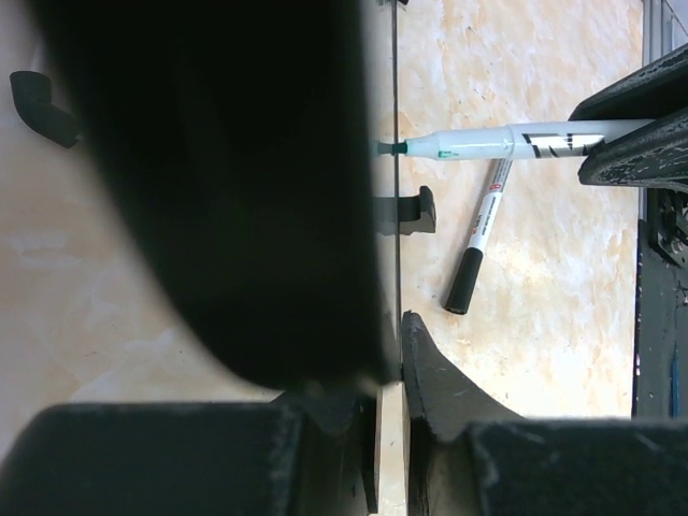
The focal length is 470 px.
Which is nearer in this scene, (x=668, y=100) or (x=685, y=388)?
(x=668, y=100)

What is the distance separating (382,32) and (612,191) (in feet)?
0.86

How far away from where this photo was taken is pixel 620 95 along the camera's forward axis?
0.398 ft

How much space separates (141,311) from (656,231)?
44.4 centimetres

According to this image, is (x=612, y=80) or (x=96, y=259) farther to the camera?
(x=612, y=80)

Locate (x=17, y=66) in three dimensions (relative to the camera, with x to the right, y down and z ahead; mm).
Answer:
(-110, -65, 167)

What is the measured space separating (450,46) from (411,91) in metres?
0.06

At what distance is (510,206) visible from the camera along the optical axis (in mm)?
305

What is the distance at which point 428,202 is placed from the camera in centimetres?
21.5

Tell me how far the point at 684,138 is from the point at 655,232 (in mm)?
369

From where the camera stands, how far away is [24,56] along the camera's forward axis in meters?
0.17

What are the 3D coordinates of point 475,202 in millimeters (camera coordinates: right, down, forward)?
(83, -35, 286)

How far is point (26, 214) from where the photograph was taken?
0.16m

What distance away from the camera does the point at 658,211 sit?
424 millimetres

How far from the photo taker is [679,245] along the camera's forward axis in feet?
1.43

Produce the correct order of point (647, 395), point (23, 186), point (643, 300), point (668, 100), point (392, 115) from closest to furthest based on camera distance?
1. point (668, 100)
2. point (23, 186)
3. point (392, 115)
4. point (647, 395)
5. point (643, 300)

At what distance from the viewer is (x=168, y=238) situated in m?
0.18

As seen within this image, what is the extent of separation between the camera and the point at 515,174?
316mm

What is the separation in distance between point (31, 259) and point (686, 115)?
0.20 meters

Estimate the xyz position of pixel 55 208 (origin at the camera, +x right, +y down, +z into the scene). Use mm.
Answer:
(-96, -17, 164)

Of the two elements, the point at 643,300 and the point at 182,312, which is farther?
the point at 643,300

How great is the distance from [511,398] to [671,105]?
197 mm

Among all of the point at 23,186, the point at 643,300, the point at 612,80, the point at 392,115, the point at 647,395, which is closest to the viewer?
the point at 23,186
